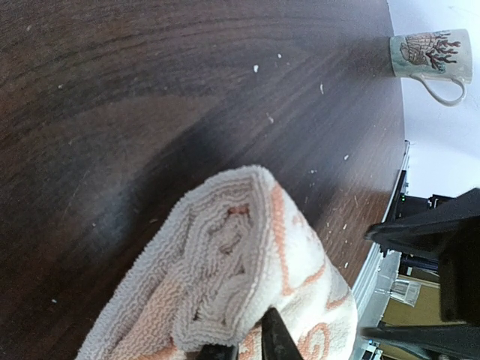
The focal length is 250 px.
Q: Test item: indicate whether the mug @ (431, 54) is located left or right of the gripper.
A: right
Q: how far do the fingers have to go forward to get to the mug @ (431, 54)
(Unit: cm)
A: 28.2 centimeters
Q: How much higher or lower than the tool line is the mug @ (431, 54), as seen by the wrist camera? (Unit: cm)
A: up: 15.9 centimeters
